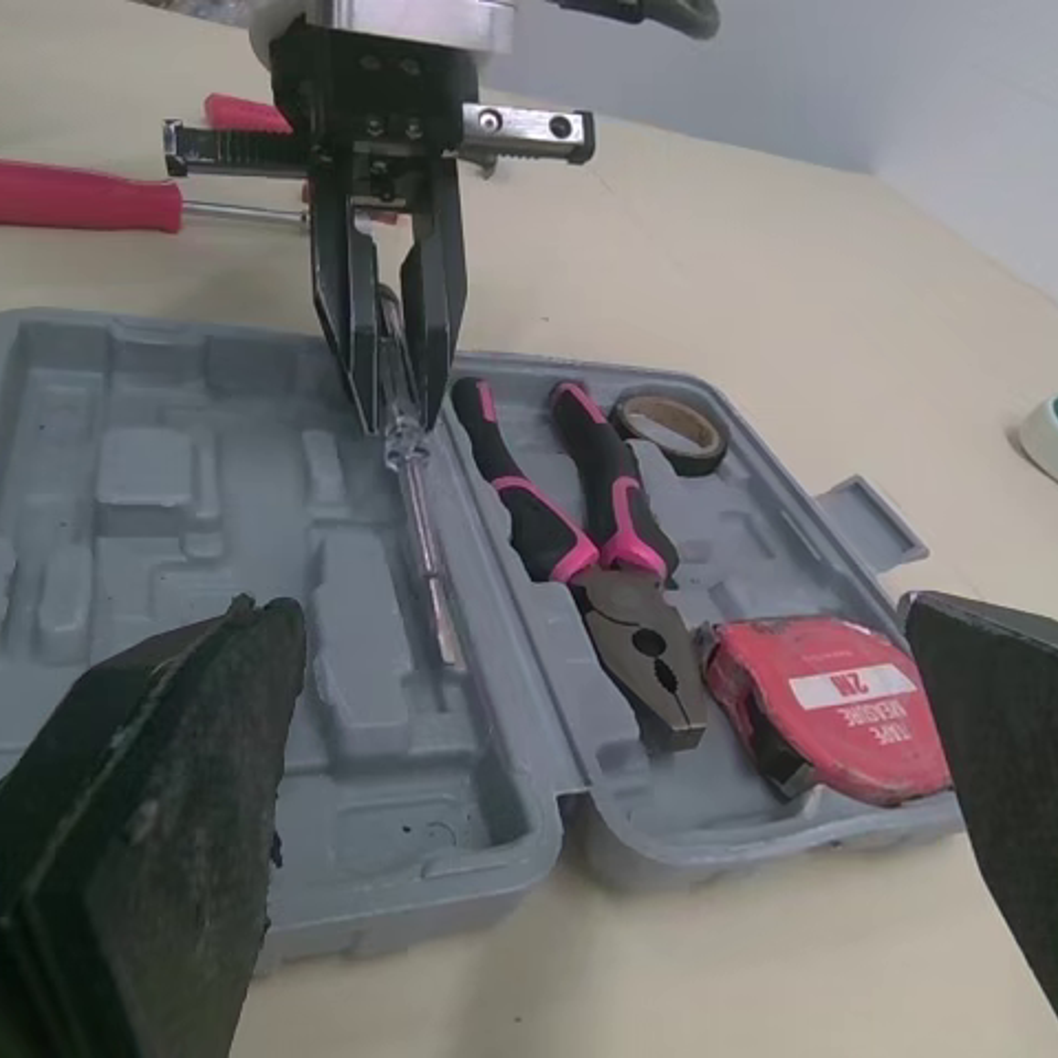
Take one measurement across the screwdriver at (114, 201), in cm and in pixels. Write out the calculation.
Actual size ≈ 2.1 cm
Endpoints: (111, 230), (118, 177)
Size in pixels = √((118 - 111)² + (230 - 177)²) = 53 px
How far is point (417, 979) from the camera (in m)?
0.160
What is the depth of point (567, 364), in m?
0.317
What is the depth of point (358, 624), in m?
0.193
